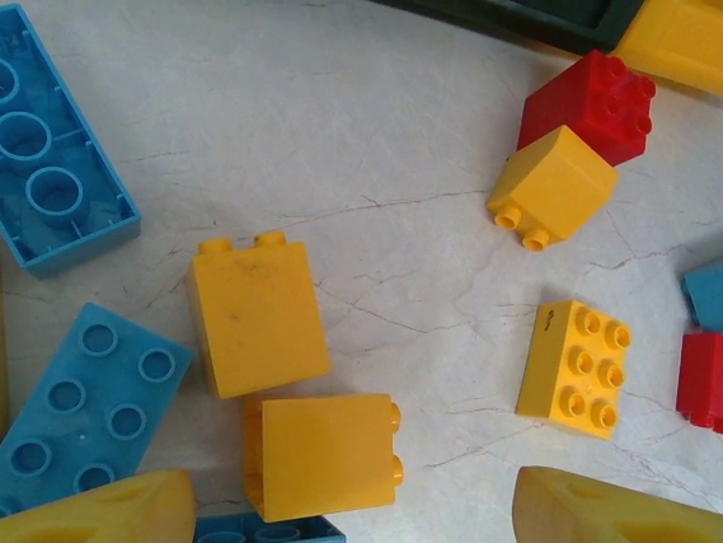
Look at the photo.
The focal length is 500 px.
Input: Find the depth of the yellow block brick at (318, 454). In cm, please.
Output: 13.6
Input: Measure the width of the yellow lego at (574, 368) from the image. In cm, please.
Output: 3.7
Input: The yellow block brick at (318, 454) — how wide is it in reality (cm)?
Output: 3.1
